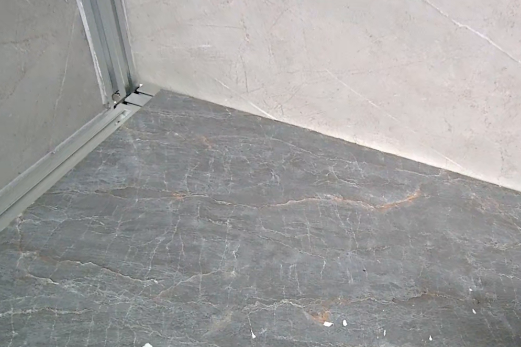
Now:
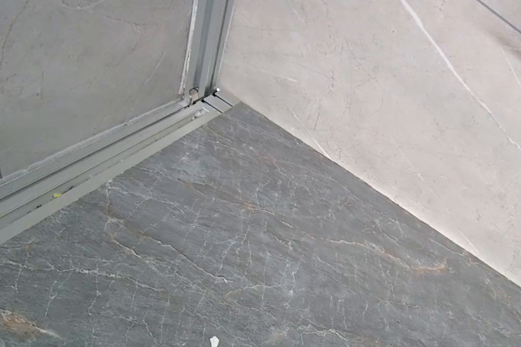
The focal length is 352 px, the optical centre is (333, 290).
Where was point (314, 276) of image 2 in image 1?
[259, 248]
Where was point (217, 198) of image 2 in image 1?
[140, 198]
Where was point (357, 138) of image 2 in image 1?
[293, 85]
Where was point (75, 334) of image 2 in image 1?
out of view
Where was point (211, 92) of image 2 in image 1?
[133, 90]
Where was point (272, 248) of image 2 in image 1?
[207, 233]
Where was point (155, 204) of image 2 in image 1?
[72, 224]
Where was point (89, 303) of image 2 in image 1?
[5, 346]
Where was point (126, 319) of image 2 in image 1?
out of view
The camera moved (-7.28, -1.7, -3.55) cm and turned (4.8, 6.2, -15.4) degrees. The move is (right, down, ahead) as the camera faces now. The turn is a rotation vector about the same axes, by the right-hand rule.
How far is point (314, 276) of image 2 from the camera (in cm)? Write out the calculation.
In image 1: (259, 248)
Lens distortion: small
Corrected for the turn = (259, 248) rotated by (-4.8, -6.2, 15.4) degrees = (230, 253)
Disparity in x = 230 − 314 = -84 px
Pixels from centre = 230 − 333 = -103 px
Depth = (focal length × move right − pixels from centre × move ahead) ÷ disparity = (352 × (-7.28) − (-103) × (-3.55)) ÷ (-84) = (-2562.56 − 365.65) ÷ (-84) = -2928.21 ÷ (-84) = 34.9 cm
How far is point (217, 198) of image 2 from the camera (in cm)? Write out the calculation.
In image 1: (140, 198)
Lens distortion: small, but non-square pixels can throw off triangulation
Depth by eye ≈ 34.9 cm
